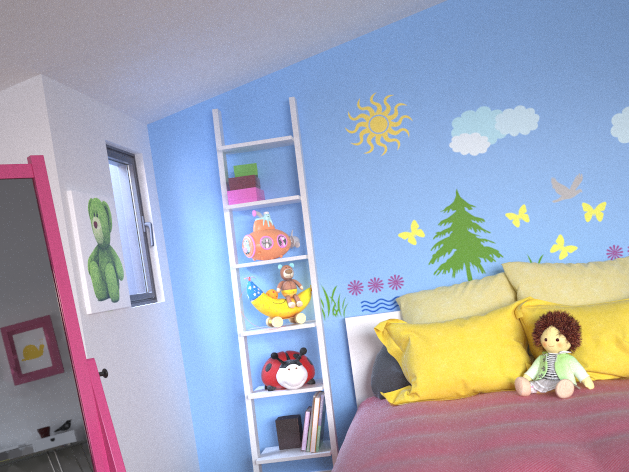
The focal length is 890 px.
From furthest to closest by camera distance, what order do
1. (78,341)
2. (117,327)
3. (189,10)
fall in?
(117,327), (189,10), (78,341)

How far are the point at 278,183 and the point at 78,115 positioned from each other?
1.11 meters

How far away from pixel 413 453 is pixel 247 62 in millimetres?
2023

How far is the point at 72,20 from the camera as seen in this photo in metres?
2.81

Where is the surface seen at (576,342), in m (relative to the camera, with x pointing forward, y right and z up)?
(3.31, 0.99, -0.40)

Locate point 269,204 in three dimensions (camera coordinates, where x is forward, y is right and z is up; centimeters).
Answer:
(412, -21, 14)

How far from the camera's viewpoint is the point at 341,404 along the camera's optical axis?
422 cm

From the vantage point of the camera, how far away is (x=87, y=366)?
2.53 metres

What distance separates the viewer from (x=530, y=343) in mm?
3575

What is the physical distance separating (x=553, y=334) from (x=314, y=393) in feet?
4.43

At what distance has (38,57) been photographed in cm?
300

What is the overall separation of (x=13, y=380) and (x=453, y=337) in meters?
1.78

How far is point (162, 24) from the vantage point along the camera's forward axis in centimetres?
313

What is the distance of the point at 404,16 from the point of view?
420 centimetres

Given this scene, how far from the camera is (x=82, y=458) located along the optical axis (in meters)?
2.47

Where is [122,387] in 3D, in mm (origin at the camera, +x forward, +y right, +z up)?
(3410, -744, -586)

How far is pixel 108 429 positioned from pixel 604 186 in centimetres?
262

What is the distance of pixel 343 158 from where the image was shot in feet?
13.9

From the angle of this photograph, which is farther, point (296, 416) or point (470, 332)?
point (296, 416)

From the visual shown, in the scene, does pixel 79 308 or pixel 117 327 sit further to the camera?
pixel 117 327

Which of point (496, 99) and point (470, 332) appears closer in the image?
point (470, 332)

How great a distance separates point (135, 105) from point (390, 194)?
122 cm

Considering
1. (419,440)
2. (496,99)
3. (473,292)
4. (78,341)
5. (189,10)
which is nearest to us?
(78,341)
